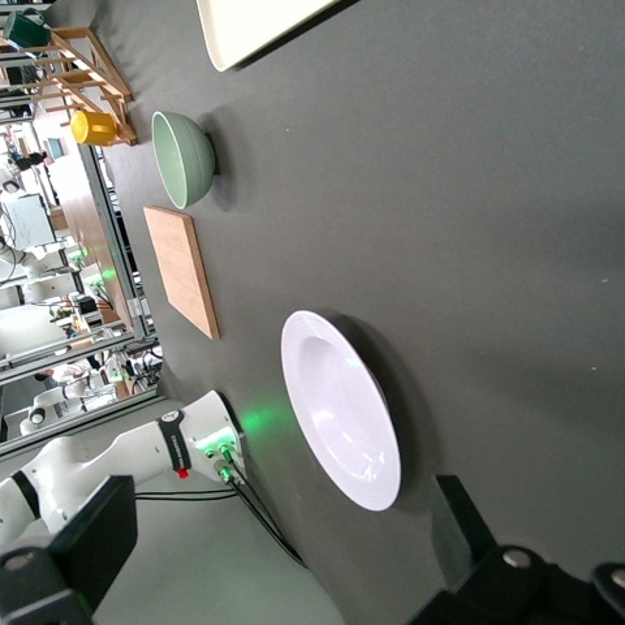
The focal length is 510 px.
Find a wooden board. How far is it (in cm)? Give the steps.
Location: (180, 266)
Opposite edges: (166, 210), (197, 325)
Apparent span = sqrt((197 - 166)^2 + (325 - 210)^2) = 119 px
Actual span ≈ 24.1 cm
Depth = focal length * actual span / apparent span = 510 * 24.1 / 119 = 103.3 cm
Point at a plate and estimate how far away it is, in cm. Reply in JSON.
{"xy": [339, 404], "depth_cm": 57.0}
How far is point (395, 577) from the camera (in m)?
0.609
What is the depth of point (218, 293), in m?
0.894
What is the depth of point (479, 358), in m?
0.362
